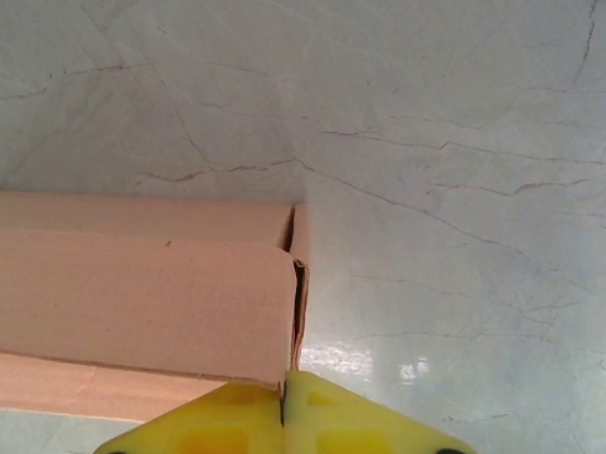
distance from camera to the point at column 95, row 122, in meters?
Depth: 0.205 meters.
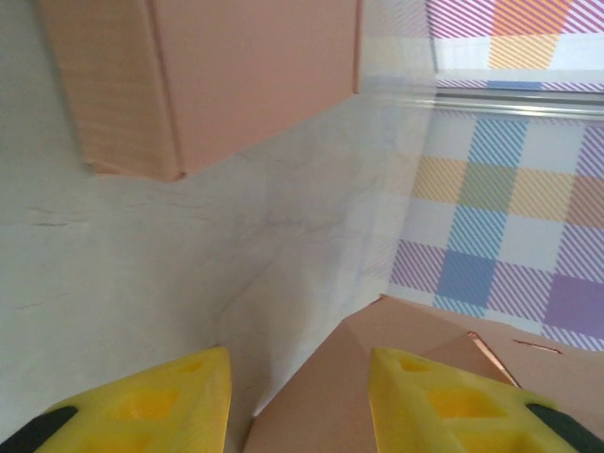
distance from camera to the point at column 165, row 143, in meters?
Depth: 0.102 meters.
